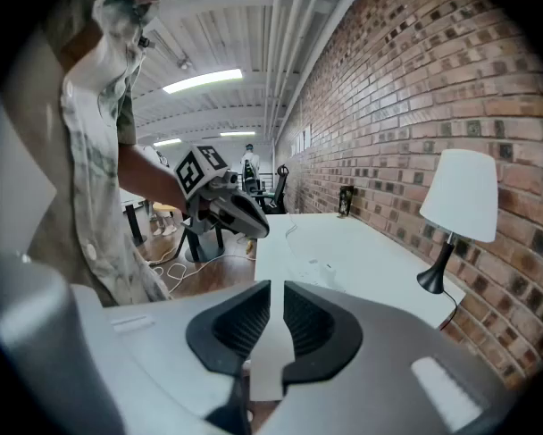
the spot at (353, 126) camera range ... 68 cm
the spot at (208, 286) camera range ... 117 cm
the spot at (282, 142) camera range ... 360 cm
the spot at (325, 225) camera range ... 66 cm
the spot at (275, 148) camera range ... 433 cm
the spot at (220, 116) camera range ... 331 cm
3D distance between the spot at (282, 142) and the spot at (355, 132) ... 338 cm
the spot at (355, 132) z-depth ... 67 cm
